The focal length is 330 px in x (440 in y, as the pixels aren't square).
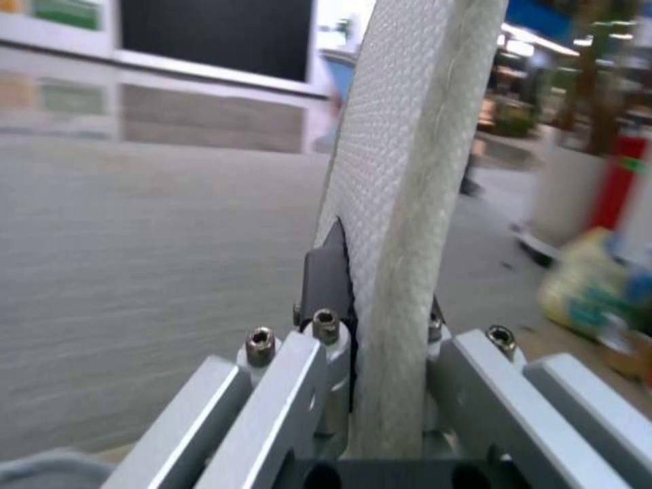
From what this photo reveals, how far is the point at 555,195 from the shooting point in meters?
1.635

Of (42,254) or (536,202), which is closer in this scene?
(42,254)

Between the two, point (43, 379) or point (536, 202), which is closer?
point (43, 379)

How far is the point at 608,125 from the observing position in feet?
4.944

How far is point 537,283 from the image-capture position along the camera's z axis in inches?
60.64

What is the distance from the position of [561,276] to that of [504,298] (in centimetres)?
21.3

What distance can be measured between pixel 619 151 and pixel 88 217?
2310mm

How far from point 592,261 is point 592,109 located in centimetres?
69.8

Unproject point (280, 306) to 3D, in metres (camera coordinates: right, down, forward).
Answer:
(-0.150, 0.159, 1.078)

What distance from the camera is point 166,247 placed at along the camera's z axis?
1.253 meters

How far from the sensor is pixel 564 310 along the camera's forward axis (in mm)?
1223

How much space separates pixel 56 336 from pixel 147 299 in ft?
0.751

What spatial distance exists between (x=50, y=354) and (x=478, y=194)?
2968 millimetres

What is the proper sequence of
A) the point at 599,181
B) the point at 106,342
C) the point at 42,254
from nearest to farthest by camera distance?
1. the point at 106,342
2. the point at 42,254
3. the point at 599,181

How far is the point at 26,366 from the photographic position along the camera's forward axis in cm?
73.7

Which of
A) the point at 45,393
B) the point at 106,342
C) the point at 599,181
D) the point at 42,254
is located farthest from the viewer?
the point at 599,181

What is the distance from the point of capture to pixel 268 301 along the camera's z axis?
1094 mm

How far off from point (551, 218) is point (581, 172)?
0.216 meters

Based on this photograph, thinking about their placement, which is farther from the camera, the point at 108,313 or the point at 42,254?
the point at 42,254

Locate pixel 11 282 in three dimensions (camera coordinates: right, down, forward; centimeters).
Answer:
(-92.8, 8.8, 95.1)

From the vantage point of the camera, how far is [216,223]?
4.906ft

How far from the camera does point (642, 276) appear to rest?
3.537 ft

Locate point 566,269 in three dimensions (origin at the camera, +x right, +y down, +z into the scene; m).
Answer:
(0.946, 0.081, 1.255)
